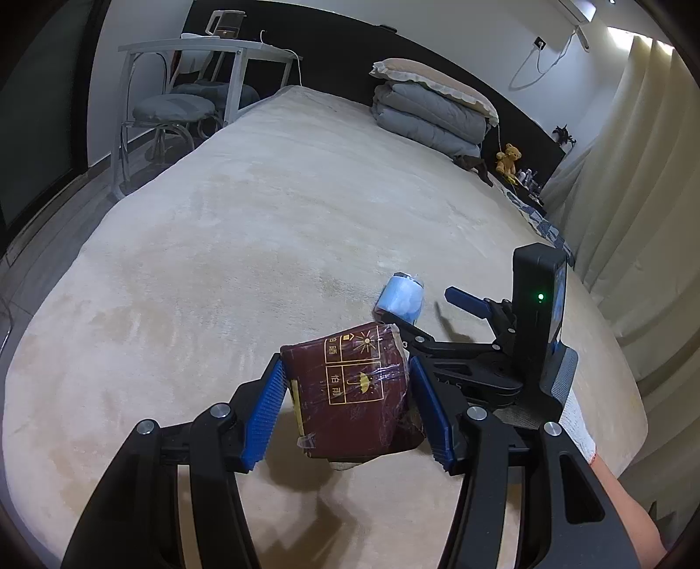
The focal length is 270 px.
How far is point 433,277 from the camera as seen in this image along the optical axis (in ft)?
1.168

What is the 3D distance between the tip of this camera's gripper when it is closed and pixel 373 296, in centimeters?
15.3

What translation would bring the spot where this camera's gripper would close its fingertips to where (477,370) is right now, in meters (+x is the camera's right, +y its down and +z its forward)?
(0.081, 0.015, 0.025)

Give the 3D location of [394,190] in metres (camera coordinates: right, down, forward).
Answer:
(0.089, -0.210, 0.524)

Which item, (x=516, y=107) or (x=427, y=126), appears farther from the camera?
(x=516, y=107)

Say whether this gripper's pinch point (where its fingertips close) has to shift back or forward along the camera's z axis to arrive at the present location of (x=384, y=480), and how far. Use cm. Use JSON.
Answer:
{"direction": "forward", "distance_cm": 3.9}

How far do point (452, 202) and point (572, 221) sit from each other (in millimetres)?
1502

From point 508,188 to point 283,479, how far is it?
6.325 ft

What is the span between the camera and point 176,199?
26.2cm

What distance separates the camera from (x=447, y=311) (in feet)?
1.053

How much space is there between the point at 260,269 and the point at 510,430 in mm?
228

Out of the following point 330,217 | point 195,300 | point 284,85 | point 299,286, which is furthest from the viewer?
point 284,85

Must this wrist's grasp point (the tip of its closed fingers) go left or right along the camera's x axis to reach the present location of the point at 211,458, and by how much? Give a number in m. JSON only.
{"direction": "left", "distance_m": 0.036}

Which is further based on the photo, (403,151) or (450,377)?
(403,151)

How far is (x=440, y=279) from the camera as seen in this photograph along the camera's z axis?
0.357 m

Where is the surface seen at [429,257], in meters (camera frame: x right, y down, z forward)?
(0.115, -0.053, 0.388)

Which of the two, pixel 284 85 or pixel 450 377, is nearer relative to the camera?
pixel 450 377

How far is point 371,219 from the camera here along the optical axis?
0.395m

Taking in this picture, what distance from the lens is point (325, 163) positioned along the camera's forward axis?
0.492 m

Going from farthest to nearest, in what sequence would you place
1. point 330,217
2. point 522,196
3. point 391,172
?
point 522,196 > point 391,172 > point 330,217

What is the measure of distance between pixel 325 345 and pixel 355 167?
517mm

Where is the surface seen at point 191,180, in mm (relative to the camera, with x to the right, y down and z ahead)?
(-223, -156, 306)

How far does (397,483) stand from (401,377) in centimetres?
13.2

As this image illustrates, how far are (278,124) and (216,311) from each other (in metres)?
0.617

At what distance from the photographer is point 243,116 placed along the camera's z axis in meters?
0.613

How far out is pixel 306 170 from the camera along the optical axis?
0.436 meters

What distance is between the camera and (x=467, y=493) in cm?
4.4
